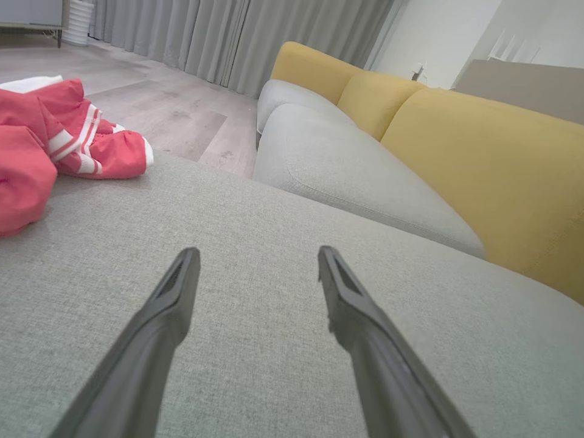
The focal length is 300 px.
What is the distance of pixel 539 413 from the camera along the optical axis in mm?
249

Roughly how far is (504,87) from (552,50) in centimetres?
43.8

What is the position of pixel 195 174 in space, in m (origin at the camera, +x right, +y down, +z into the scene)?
(-0.127, -0.059, 0.383)

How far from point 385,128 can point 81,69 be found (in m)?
2.050

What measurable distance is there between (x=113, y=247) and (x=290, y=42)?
3.008 metres

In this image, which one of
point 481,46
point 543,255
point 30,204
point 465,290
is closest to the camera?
point 30,204

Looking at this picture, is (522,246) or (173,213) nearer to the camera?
(173,213)

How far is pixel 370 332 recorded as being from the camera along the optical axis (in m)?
0.073

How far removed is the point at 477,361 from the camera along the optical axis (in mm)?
270

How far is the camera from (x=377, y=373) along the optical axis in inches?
2.58

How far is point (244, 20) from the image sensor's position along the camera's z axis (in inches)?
125.67

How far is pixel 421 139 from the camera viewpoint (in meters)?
1.331

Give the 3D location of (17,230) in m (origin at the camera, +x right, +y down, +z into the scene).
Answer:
(-0.195, 0.008, 0.187)

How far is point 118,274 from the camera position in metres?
0.193

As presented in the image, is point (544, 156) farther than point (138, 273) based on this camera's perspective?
Yes

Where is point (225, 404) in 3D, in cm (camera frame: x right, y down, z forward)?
(-3.7, 10.4, 15.7)

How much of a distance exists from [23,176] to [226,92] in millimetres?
3376

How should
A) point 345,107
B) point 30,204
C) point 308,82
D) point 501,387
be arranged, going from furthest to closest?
point 308,82 → point 345,107 → point 501,387 → point 30,204

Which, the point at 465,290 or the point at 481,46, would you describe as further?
the point at 481,46

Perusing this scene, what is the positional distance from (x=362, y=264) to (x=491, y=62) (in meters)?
1.738

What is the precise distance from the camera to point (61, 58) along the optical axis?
197.2 centimetres

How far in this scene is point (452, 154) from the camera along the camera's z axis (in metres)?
1.107

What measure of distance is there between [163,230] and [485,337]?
1.068 ft
